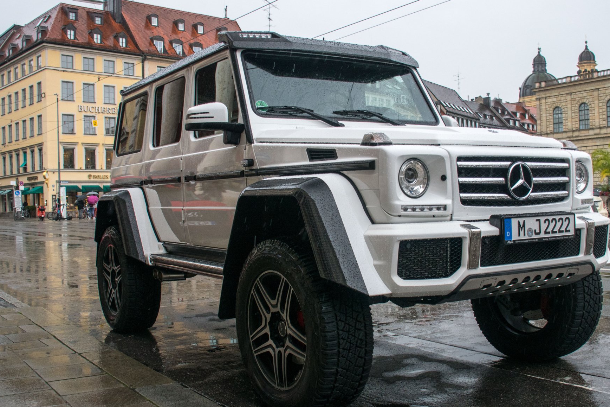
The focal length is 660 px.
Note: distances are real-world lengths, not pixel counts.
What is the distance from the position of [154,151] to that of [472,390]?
3.27 m

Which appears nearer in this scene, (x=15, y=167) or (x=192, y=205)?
(x=192, y=205)

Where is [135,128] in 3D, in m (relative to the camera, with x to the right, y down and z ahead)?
(-1.57, -0.70, 6.23)

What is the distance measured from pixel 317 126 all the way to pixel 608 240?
197cm

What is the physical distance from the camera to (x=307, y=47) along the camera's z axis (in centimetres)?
451

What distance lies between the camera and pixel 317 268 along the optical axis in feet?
10.8

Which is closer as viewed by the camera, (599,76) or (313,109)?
(313,109)

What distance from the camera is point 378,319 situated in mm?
6491

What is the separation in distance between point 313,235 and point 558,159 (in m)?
1.59

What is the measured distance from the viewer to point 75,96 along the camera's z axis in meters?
62.9

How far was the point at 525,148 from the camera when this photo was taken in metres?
3.67

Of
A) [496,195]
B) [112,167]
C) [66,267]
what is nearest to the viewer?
[496,195]

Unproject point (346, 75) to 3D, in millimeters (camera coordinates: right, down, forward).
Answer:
(296, -894, 4590)

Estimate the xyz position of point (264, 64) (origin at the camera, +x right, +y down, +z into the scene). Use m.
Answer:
(-0.27, -0.93, 4.44)

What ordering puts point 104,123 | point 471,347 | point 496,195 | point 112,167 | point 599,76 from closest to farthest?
point 496,195, point 471,347, point 112,167, point 104,123, point 599,76

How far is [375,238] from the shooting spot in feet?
10.4

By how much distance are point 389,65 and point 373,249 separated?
7.02ft

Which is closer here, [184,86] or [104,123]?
[184,86]

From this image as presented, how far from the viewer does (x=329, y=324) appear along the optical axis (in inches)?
126

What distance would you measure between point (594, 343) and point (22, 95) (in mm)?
70136

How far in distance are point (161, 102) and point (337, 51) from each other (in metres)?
1.80

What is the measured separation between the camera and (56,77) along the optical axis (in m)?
62.0

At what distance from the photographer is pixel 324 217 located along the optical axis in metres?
3.16
